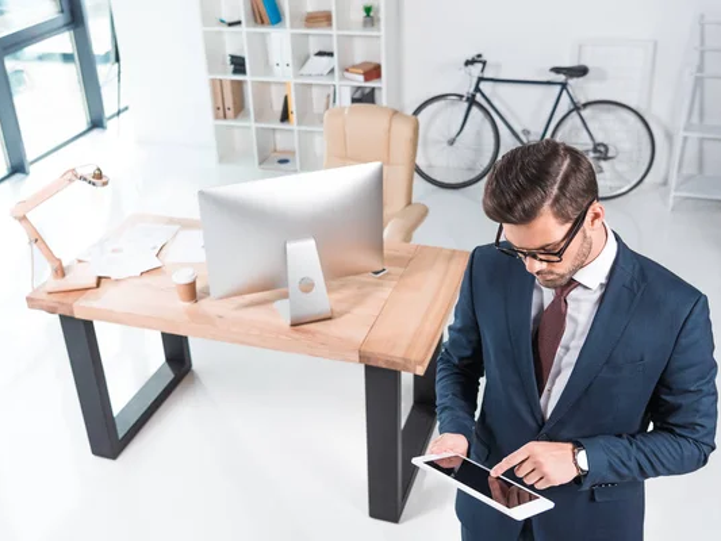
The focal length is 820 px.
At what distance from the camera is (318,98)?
588 cm

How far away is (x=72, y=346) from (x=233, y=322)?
72cm

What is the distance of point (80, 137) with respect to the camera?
6.71 m

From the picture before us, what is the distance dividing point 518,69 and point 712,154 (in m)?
1.37

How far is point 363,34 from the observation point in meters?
5.20

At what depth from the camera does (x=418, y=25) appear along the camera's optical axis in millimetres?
5411

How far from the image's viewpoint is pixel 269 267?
266 centimetres

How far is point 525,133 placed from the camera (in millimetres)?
5467

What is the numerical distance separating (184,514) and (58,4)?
4.81 meters

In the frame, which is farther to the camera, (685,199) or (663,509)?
(685,199)

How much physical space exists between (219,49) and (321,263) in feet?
11.8

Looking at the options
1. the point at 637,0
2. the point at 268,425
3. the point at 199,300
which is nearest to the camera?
the point at 199,300

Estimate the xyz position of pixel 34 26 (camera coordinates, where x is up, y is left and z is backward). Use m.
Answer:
(1.79, 2.40, -5.99)

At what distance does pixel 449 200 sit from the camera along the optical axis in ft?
17.5

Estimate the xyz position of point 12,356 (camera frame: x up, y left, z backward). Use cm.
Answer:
(-41, 167, -391)

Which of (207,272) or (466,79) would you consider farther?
(466,79)

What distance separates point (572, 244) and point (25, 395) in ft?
9.58

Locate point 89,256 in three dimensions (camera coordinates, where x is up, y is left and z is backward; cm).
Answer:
(5, 103, -311)

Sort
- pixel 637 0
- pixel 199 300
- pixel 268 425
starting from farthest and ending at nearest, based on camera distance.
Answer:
pixel 637 0 > pixel 268 425 > pixel 199 300

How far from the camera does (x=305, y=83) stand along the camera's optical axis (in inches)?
223

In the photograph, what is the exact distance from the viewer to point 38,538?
9.48 ft

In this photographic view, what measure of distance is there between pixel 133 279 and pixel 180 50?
3.58 m

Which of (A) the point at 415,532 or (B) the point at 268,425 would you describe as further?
(B) the point at 268,425
